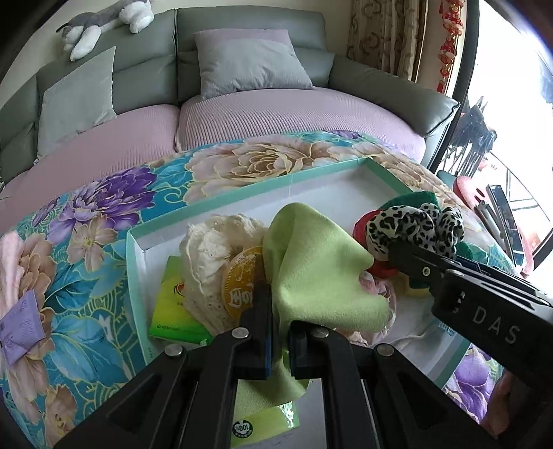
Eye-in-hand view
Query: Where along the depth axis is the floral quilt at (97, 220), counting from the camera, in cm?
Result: About 19.5 centimeters.
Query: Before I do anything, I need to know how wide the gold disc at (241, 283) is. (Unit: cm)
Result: About 1.7 centimeters.
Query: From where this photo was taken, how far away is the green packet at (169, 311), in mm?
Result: About 121 millimeters.
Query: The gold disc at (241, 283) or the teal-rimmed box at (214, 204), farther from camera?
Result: The teal-rimmed box.
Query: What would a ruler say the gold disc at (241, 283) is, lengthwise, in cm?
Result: About 4.1 centimeters.
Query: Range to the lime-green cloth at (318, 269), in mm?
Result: About 97 millimeters.
